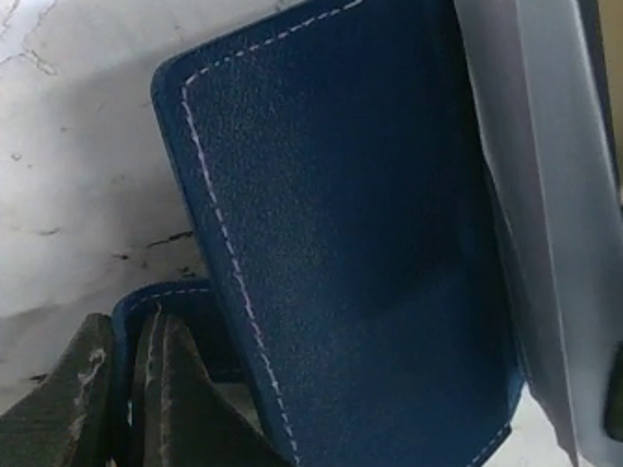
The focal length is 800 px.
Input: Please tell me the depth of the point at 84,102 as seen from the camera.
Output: 14.4 cm
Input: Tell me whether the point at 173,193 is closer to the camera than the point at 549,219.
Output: nope
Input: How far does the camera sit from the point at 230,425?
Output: 9.1 cm
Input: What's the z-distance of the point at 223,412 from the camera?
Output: 9.6 cm
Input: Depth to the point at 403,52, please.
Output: 15.2 cm
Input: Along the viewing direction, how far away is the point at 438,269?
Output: 16.0 cm
